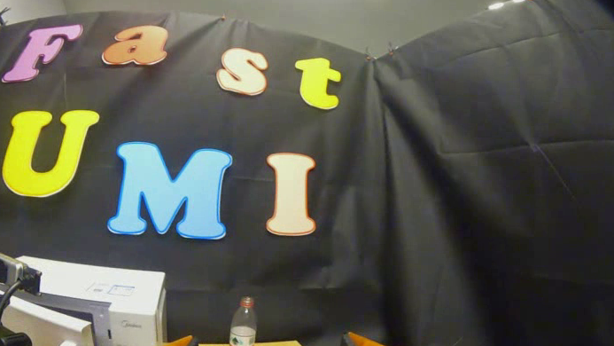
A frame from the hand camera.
Camera distance of the surface at (434, 103)? -> Measured from the camera, the surface at (434, 103) is 38.0 in away.
Camera distance of the surface at (240, 156)? -> Measured from the camera, the surface at (240, 156) is 34.3 in away.
Camera distance of the surface at (89, 91)? -> Measured from the camera, the surface at (89, 91) is 27.3 in away.
Camera distance of the surface at (275, 242)? -> Measured from the camera, the surface at (275, 242) is 32.9 in away.
